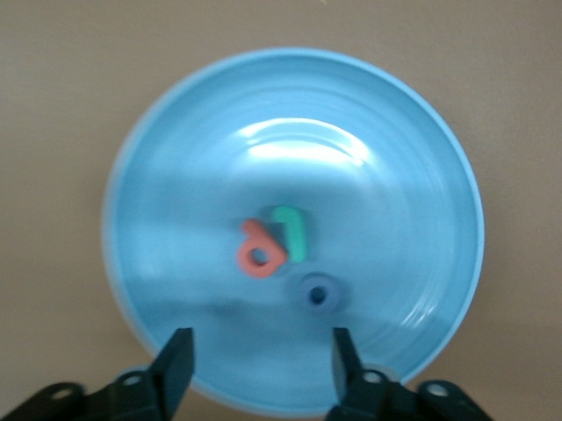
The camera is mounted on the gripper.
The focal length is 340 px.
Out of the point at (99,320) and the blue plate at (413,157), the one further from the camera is the point at (99,320).
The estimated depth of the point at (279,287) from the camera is 0.20 metres.
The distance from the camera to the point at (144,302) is 0.19 metres.
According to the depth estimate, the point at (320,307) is 0.20 metres from the camera.
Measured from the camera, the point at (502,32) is 0.18 metres away.
